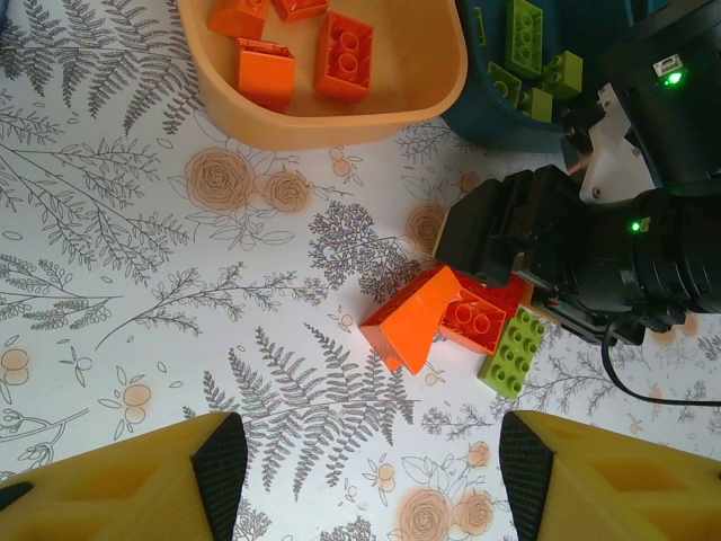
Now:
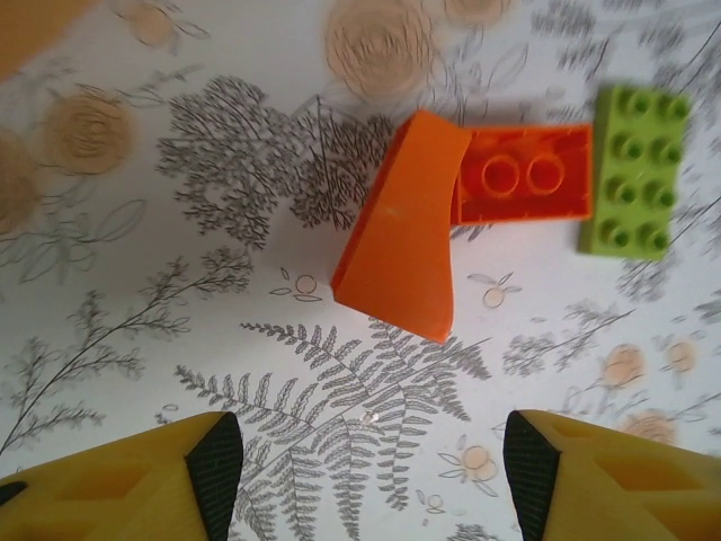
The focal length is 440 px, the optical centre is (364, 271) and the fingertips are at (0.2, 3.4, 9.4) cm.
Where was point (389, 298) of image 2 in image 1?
[399, 343]
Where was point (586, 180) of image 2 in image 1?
[497, 336]
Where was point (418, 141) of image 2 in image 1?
[442, 277]
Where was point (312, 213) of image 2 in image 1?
[367, 287]
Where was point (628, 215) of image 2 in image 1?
[506, 366]
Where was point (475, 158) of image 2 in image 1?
[456, 300]
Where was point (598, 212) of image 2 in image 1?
[495, 357]
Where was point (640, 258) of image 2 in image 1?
[504, 397]
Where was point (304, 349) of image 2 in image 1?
[328, 355]
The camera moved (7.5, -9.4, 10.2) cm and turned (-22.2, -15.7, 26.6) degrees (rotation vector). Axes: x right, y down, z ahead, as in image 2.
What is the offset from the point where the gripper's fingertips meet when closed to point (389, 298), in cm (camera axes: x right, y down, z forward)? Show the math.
Match in image 1: (399, 343)
Lens distortion: small
Without the rotation = (399, 343) rotated by (22.2, 15.7, -26.6) degrees = (516, 119)
Shift in y = 119 - 298 = -179 px
Pixels from centre = 119 - 271 = -152 px
Depth = (focal length * move down - pixels from centre * move ahead) / shift = (440 * (-9.4) - (-152) * 10.2) / (-179) = (-4136 - (-1550.4)) / (-179) = -2585.6 / (-179) = 14.4 cm
Right of the camera = (x - centre x) * depth / focal length = (389 - 364) * 14.4 / 440 = 0.8 cm
Down from the camera = (y - centre y) * depth / focal length = (298 - 271) * 14.4 / 440 = 0.9 cm
From the fingertips = (right, down, depth) - fingertips = (0.8, 0.9, 14.4) - (0.2, 3.4, 9.4) = (0.6, -2.5, 5.0) cm
Between the fingers? no
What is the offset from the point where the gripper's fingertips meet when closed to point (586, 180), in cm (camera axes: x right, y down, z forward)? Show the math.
Match in image 1: (497, 336)
Lens distortion: small
Without the rotation = (497, 336) rotated by (22.2, 15.7, -26.6) degrees = (628, 52)
Shift in y = 52 - 180 = -128 px
Pixels from centre = 52 - 271 = -219 px
Depth = (focal length * move down - pixels from centre * move ahead) / shift = (440 * (-9.4) - (-219) * 10.2) / (-128) = (-4136 - (-2233.8)) / (-128) = -1902.2 / (-128) = 14.9 cm
Right of the camera = (x - centre x) * depth / focal length = (586 - 364) * 14.9 / 440 = 7.5 cm
Down from the camera = (y - centre y) * depth / focal length = (180 - 271) * 14.9 / 440 = -3.1 cm
From the fingertips = (right, down, depth) - fingertips = (7.5, -3.1, 14.9) - (0.2, 3.4, 9.4) = (7.3, -6.5, 5.5) cm
Between the fingers? no
